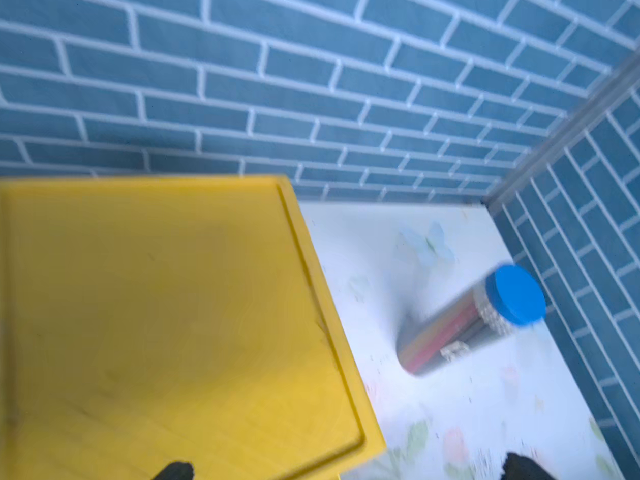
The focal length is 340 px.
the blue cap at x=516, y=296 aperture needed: 6 cm
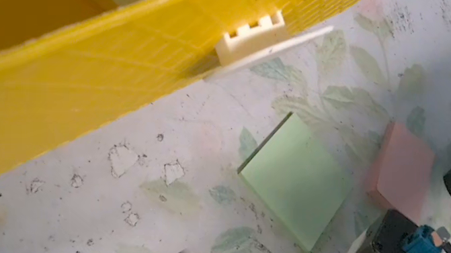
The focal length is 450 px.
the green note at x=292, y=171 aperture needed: 8 cm
